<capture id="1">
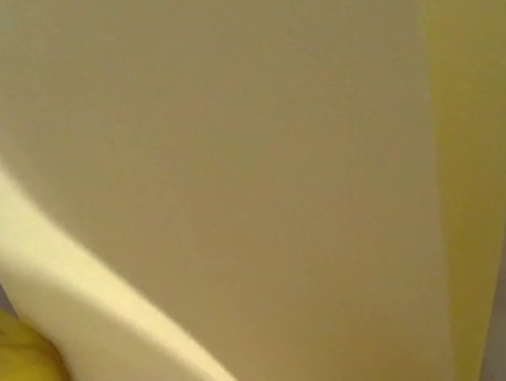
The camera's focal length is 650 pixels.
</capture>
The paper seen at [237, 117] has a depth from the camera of 82 mm.
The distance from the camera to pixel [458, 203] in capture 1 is 64 mm.
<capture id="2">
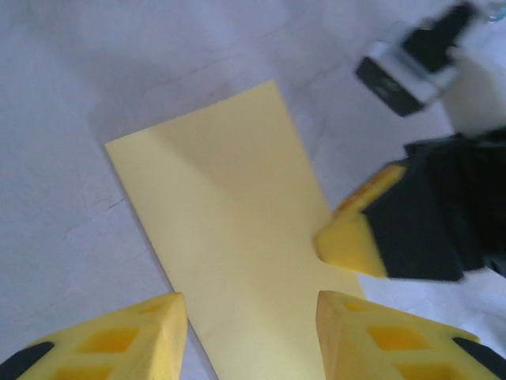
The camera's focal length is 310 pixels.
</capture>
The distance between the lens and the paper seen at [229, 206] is 179 mm.
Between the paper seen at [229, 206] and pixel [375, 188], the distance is 81 mm.
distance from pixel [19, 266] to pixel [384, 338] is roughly 140 mm
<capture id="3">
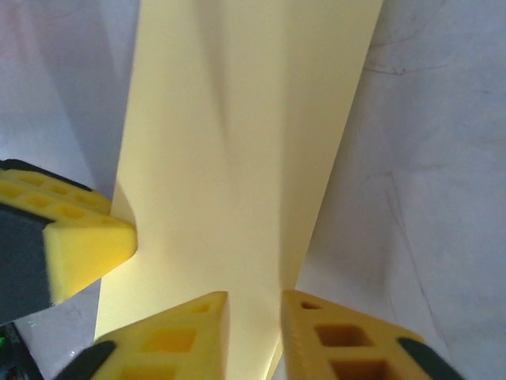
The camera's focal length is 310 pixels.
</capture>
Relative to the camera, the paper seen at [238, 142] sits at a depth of 106 mm.
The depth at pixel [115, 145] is 159 mm.
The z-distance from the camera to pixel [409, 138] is 73 mm.
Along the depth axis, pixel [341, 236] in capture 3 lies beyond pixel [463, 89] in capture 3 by 23 mm.
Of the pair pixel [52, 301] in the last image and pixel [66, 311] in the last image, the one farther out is pixel [66, 311] in the last image.
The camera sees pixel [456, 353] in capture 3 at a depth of 74 mm.
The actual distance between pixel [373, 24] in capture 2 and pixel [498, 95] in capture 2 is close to 157 mm.
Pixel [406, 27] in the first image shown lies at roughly 63 mm from the camera.
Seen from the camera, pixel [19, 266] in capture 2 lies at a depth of 129 mm.
